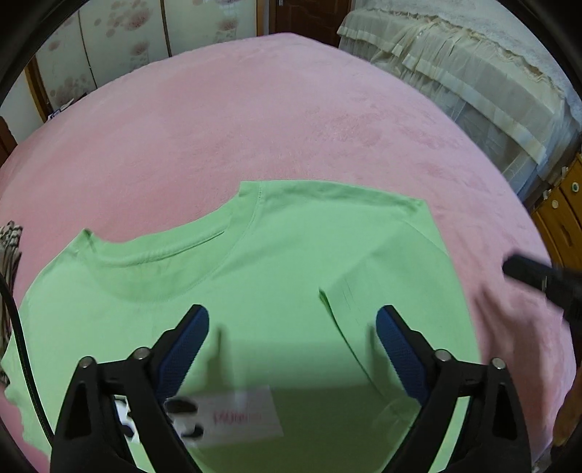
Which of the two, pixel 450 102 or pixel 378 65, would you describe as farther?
pixel 378 65

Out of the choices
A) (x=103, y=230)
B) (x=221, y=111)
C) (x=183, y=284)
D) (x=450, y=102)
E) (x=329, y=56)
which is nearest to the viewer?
(x=183, y=284)

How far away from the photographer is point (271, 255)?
0.159m

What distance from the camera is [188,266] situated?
0.510ft

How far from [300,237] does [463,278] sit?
14.8 cm

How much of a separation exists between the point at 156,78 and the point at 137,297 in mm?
721

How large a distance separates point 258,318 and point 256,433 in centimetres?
7.9

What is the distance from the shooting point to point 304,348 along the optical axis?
13.0cm

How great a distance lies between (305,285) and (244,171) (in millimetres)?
125

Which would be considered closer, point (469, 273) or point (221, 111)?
point (469, 273)

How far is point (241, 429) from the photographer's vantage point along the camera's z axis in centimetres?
10.4

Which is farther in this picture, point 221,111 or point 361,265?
point 221,111

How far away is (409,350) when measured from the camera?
74 millimetres

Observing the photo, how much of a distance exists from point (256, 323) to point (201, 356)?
0.044m

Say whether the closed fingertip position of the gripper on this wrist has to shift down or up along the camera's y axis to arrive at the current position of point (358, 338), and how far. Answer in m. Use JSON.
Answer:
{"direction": "down", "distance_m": 0.024}

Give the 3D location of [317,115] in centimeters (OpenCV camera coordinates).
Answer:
(3.7, -17.8, 26.3)

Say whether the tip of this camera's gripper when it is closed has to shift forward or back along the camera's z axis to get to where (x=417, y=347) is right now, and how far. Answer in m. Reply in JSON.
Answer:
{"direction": "back", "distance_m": 0.058}

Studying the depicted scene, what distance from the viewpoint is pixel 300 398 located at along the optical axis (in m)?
0.115

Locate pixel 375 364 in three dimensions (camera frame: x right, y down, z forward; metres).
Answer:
(0.055, 0.076, 0.123)

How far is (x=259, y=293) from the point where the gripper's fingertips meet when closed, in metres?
0.026

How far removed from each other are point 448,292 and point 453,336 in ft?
0.115

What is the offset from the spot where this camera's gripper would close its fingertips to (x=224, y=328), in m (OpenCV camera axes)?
(-0.042, 0.018, 0.005)

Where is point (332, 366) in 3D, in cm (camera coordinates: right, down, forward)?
(2.6, 7.5, 12.4)

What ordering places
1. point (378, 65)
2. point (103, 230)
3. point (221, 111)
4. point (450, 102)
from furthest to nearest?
point (378, 65), point (450, 102), point (221, 111), point (103, 230)

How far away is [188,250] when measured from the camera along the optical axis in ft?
0.531

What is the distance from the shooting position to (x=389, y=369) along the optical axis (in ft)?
0.396

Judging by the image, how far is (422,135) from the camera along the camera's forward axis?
0.839 ft
